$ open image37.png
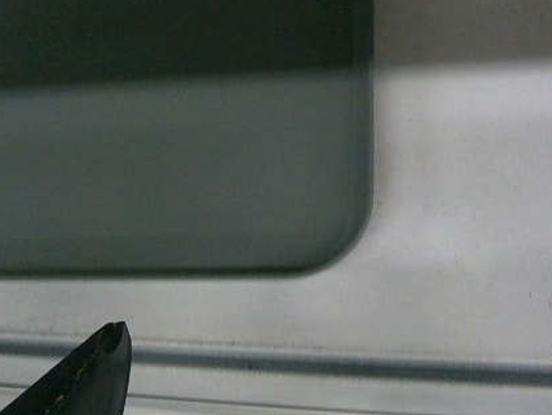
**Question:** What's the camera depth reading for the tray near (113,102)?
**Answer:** approximately 26.9 centimeters

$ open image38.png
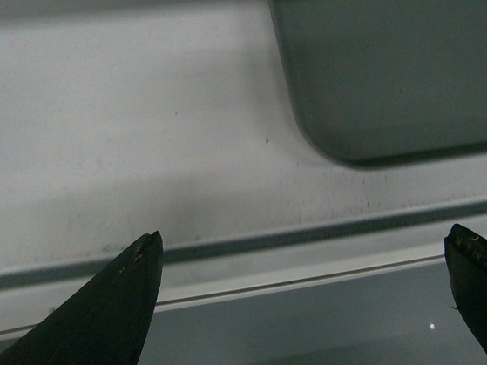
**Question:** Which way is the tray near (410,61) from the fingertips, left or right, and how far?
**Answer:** 6.5 centimeters right

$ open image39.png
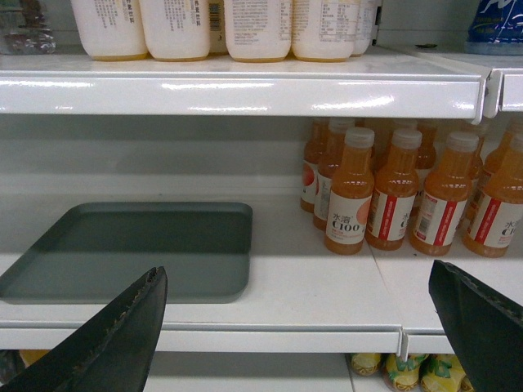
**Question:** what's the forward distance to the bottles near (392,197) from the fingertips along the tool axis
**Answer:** approximately 34.6 centimeters

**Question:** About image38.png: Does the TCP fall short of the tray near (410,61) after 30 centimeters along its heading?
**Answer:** nope

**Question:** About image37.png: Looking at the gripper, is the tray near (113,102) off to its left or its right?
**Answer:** left

